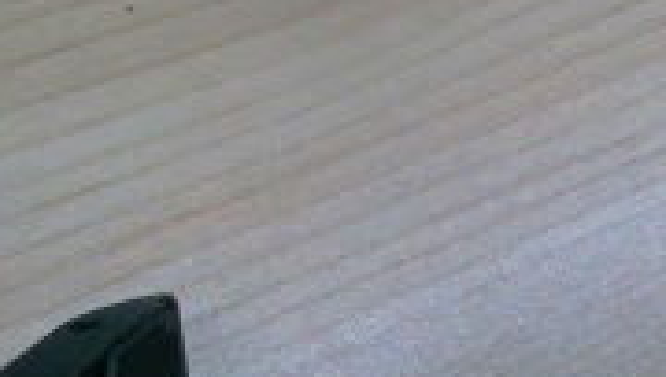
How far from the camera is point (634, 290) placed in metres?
0.10

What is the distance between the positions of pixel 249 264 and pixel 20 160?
41 millimetres

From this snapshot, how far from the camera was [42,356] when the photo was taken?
0.256ft

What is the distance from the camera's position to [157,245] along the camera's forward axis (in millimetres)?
119

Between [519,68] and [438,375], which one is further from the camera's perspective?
[519,68]

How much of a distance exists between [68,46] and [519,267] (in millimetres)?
83

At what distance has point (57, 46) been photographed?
144 mm

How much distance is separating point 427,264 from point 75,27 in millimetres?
74

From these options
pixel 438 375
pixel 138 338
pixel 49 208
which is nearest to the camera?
pixel 138 338

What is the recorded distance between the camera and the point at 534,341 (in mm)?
102

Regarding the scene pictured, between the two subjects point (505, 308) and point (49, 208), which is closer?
point (505, 308)

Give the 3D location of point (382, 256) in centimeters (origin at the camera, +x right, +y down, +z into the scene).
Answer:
(0.7, 1.0, 11.3)

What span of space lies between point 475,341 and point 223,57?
0.06 m

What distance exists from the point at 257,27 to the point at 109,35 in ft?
0.08

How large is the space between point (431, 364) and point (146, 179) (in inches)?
2.03

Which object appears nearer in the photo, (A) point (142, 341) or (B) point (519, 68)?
(A) point (142, 341)

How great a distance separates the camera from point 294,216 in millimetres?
119

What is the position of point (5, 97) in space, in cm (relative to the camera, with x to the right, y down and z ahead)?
(-5.0, -1.3, 13.9)

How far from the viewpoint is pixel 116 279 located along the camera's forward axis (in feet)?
0.39

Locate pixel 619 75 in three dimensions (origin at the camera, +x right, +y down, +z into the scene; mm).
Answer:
(45, -18, 124)

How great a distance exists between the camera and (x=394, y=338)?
0.347 ft

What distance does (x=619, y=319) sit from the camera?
102mm

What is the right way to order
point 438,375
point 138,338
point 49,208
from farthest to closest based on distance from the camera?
point 49,208, point 438,375, point 138,338
